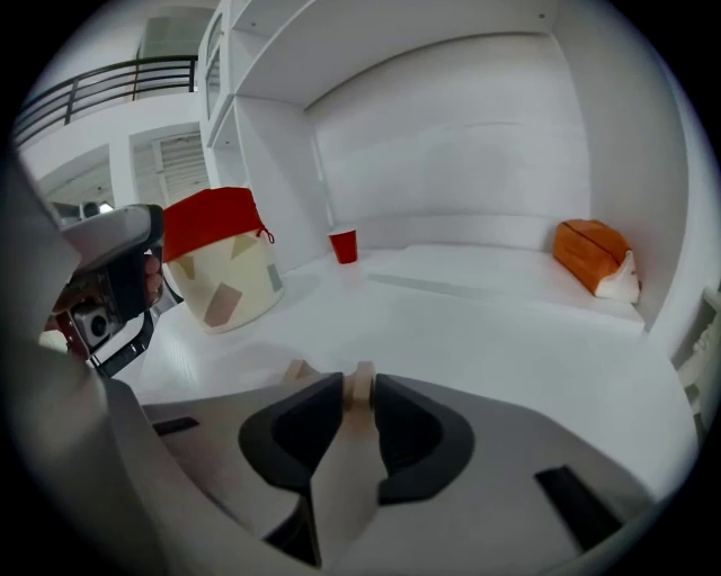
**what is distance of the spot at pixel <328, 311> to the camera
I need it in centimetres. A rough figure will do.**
22 centimetres.

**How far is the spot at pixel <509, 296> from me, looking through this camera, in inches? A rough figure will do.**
6 inches.

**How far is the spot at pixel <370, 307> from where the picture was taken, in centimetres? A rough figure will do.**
21 centimetres.

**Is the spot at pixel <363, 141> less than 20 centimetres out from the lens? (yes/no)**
No.

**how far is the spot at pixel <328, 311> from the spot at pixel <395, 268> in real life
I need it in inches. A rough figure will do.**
6 inches.

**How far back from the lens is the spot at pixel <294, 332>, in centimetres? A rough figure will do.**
19 centimetres.

